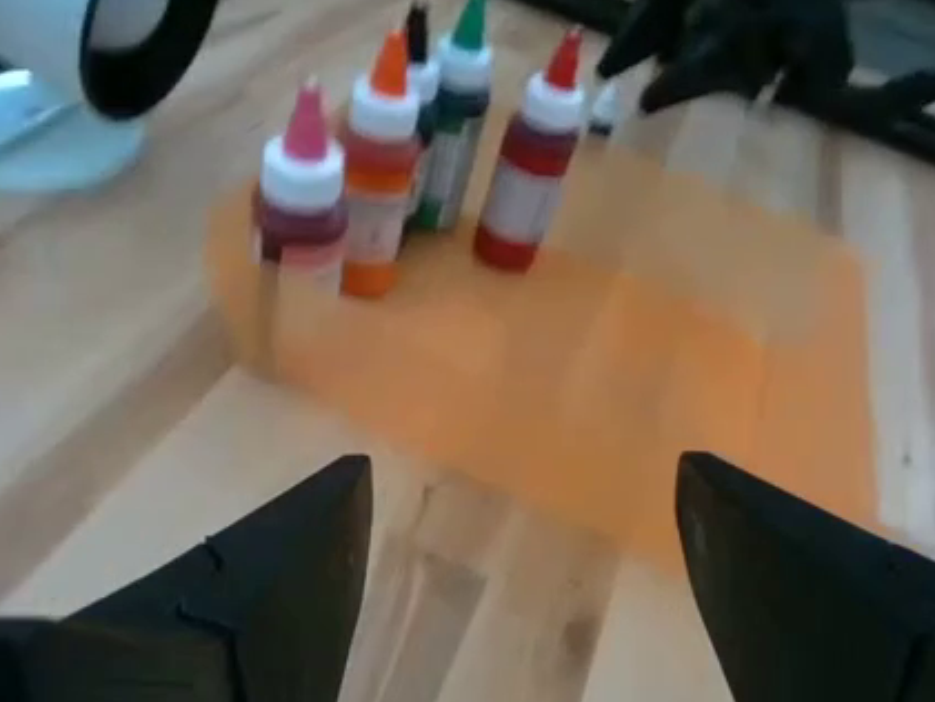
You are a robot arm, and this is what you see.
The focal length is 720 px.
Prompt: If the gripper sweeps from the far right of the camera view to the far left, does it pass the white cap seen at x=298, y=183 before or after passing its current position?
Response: after

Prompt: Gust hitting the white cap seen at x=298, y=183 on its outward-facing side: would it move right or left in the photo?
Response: right

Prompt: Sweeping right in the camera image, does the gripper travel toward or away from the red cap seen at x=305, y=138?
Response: away from

